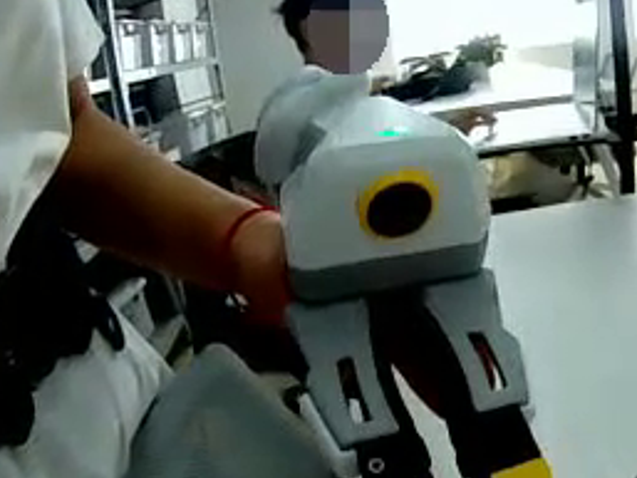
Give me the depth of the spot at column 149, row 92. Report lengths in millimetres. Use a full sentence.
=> The spot at column 149, row 92 lies at roughly 2851 millimeters from the camera.
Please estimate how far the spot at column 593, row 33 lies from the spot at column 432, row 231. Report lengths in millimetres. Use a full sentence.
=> Measured point to point, the spot at column 593, row 33 and the spot at column 432, row 231 are 934 millimeters apart.
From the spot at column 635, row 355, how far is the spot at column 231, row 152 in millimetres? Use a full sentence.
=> The actual distance between the spot at column 635, row 355 and the spot at column 231, row 152 is close to 1253 millimeters.
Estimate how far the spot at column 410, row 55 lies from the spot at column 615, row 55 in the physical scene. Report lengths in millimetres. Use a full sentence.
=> Measured point to point, the spot at column 615, row 55 and the spot at column 410, row 55 are 3372 millimeters apart.
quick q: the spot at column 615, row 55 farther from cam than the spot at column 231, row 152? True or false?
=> false
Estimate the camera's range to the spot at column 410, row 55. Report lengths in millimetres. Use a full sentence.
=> The estimated depth of the spot at column 410, row 55 from the camera is 4012 millimeters.
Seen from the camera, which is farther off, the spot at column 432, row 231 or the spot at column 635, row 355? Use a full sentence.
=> Of the spot at column 432, row 231 and the spot at column 635, row 355, the more distant from the viewpoint is the spot at column 635, row 355.
